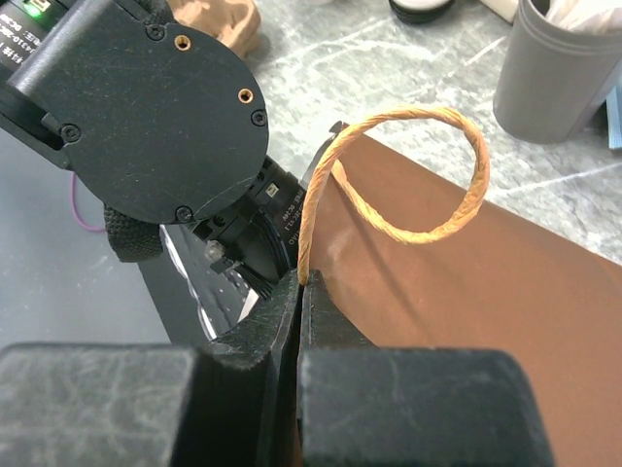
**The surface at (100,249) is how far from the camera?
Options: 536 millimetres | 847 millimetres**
536 millimetres

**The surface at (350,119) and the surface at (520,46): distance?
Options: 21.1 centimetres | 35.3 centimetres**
21.1 centimetres

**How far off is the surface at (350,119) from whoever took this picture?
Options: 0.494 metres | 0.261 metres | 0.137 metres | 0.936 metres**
0.494 metres

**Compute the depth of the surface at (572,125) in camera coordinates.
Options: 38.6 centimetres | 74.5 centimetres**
38.6 centimetres

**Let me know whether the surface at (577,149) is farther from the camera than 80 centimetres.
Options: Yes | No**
No

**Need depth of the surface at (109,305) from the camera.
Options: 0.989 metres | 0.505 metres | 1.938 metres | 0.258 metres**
0.505 metres

